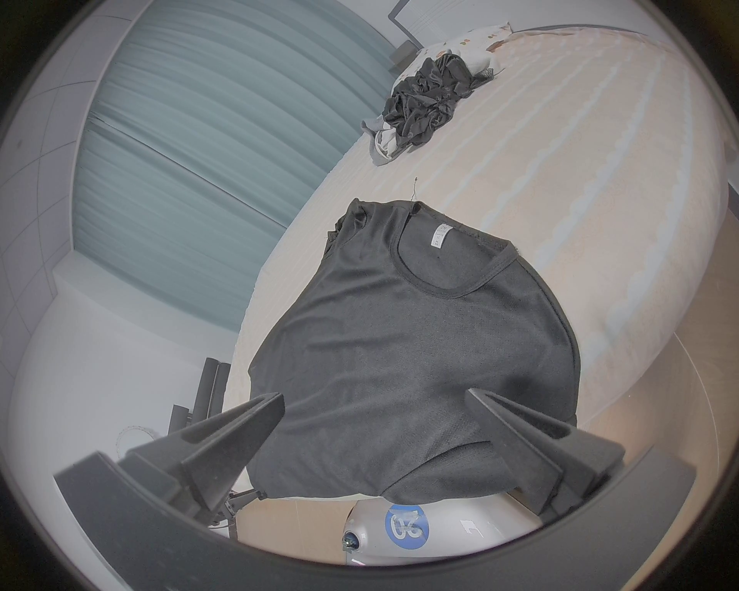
- distant one of the point at x=238, y=306, the point at x=342, y=443: the point at x=238, y=306
- distant one of the point at x=245, y=286, the point at x=256, y=375: the point at x=245, y=286
- measured distance the point at x=342, y=443 to the point at x=466, y=283: 223 mm
- depth reading for the point at x=408, y=191: 328 mm
- the point at x=483, y=459 depth (from camera): 102 mm
- the point at x=466, y=283 z distance from camera: 179 mm
